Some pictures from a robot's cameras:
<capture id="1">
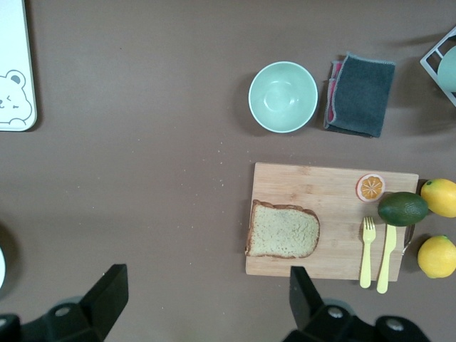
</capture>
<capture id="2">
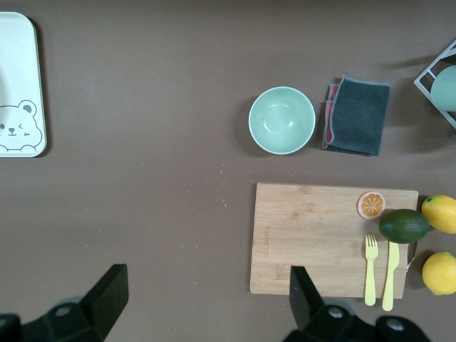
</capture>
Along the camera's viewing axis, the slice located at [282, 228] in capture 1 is 54 centimetres out.
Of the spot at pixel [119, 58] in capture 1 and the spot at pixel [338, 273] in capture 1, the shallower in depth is the spot at pixel [119, 58] in capture 1.
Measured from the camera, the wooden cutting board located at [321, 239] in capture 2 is 56 centimetres away.
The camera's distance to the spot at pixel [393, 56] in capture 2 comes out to 53 centimetres.
